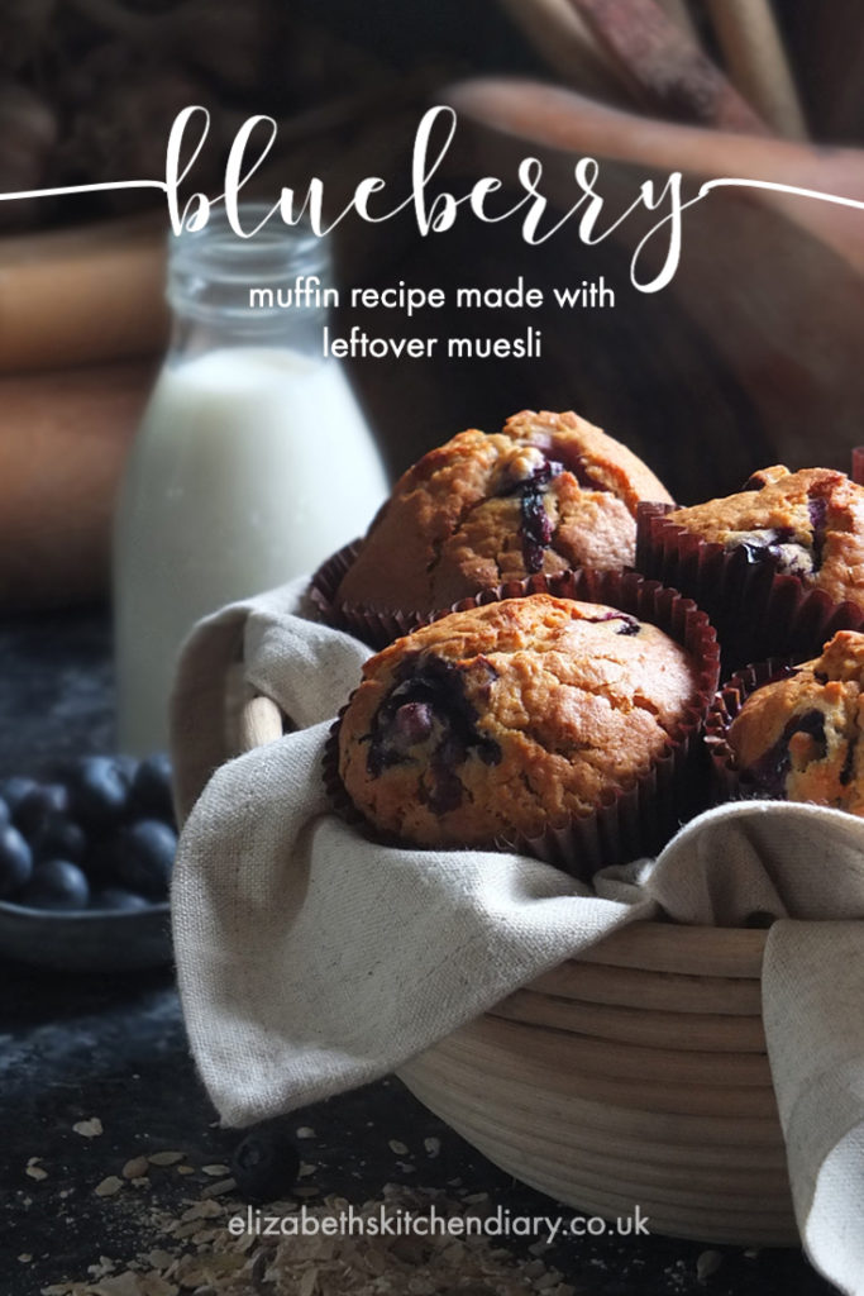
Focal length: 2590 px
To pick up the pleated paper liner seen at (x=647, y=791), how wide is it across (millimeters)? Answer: 62 millimetres
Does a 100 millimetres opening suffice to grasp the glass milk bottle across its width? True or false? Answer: True
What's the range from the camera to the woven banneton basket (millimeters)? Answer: 462 millimetres
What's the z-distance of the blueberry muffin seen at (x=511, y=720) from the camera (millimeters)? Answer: 483 millimetres
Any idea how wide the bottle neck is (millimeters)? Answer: 45 millimetres
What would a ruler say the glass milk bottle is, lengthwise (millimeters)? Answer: 147 millimetres
